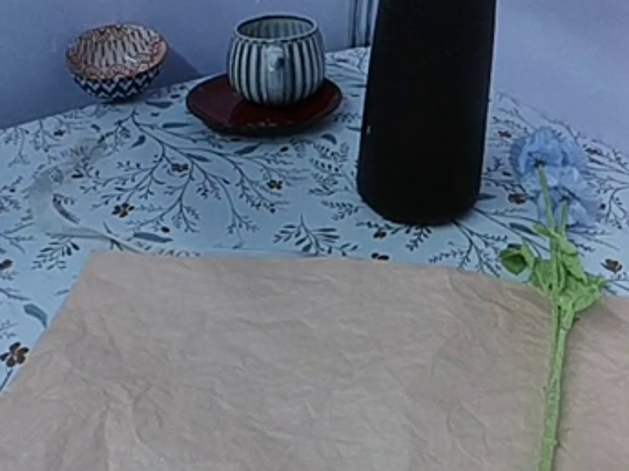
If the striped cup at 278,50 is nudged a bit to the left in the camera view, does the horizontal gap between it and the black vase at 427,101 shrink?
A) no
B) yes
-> A
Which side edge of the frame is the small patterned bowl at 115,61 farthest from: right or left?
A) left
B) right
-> B
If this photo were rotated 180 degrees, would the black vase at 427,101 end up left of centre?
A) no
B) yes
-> B
